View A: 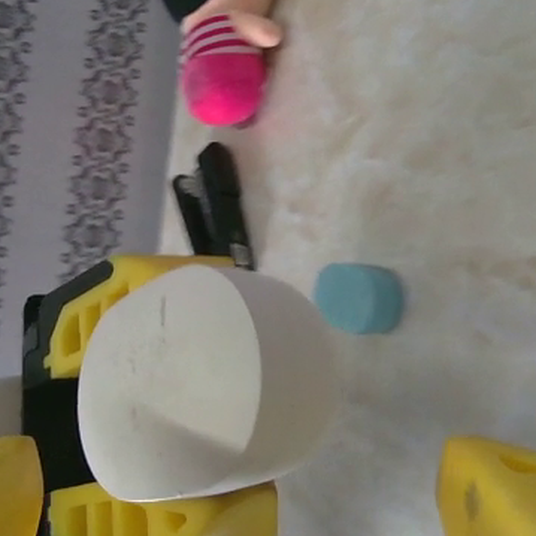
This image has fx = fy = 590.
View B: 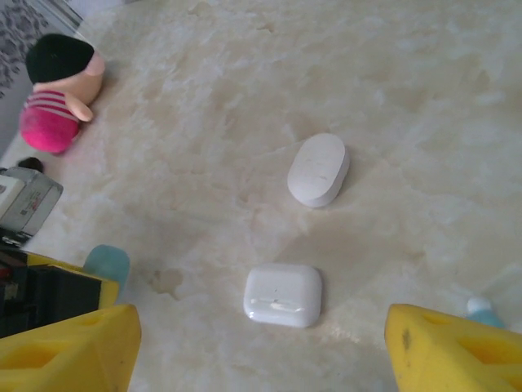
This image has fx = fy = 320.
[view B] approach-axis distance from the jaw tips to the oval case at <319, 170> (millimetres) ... 164
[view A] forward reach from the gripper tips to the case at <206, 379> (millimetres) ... 10
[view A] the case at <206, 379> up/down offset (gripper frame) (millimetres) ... up 9
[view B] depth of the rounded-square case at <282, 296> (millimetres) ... 229
